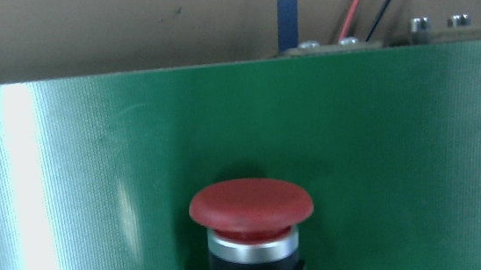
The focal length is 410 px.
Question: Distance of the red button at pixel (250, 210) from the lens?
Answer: 0.129 m

